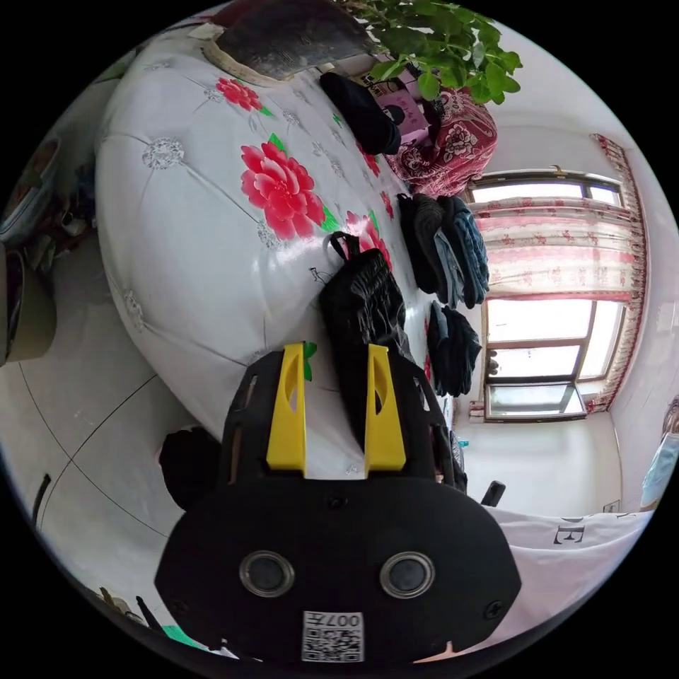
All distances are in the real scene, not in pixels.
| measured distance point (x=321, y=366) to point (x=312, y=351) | 0.8 inches |
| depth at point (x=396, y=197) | 23.3 inches |
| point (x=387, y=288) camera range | 10.9 inches |
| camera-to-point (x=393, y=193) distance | 22.6 inches |
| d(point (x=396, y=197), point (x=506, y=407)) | 124.5 inches |
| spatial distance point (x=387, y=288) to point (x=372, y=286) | 1.7 inches |
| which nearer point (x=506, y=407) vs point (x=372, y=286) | point (x=372, y=286) |
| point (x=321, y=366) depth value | 8.7 inches |
